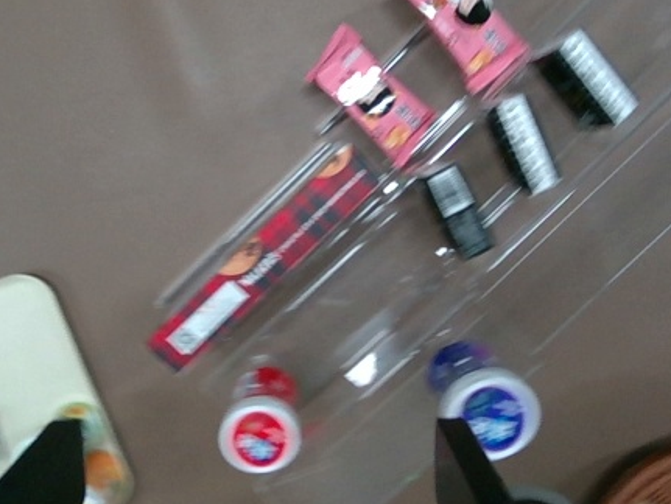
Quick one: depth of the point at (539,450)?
About 25.3 in.
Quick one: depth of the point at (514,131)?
About 17.6 in.
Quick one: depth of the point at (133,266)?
About 23.5 in.
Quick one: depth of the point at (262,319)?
About 23.8 in.
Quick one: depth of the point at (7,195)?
About 22.9 in.
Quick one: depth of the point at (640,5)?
About 22.4 in.
